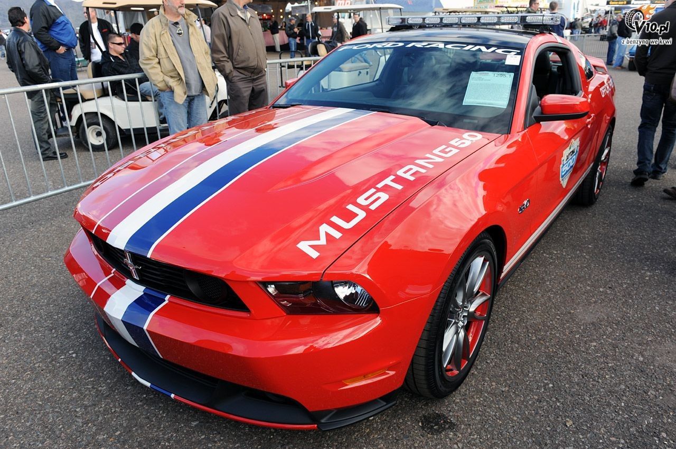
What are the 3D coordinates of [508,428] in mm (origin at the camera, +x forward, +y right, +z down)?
(2115, 720, 861)

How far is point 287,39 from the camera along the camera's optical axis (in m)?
28.3

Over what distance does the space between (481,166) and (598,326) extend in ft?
4.25

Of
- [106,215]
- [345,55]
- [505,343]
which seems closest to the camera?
[106,215]

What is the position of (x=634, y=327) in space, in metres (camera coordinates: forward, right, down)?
(2.84, 1.68, 0.59)

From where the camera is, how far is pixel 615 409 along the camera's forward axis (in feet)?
7.27

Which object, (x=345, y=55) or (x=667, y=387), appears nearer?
(x=667, y=387)

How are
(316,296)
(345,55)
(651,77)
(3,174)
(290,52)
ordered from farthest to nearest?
(290,52) → (3,174) → (651,77) → (345,55) → (316,296)

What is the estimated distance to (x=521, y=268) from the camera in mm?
3516

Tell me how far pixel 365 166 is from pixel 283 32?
2849cm

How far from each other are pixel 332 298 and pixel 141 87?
5.96m

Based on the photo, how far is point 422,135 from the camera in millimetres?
2566

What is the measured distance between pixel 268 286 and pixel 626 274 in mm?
2794

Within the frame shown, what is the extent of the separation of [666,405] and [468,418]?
0.91 m

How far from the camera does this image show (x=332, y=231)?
180 cm

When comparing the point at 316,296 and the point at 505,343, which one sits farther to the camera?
the point at 505,343

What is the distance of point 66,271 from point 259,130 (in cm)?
185

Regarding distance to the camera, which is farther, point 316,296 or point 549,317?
point 549,317

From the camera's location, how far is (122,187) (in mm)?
2244

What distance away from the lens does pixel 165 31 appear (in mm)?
4941

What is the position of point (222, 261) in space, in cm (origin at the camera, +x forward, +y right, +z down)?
(171, -39, 13)

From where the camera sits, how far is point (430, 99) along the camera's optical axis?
2912 millimetres

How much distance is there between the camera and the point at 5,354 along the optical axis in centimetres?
263
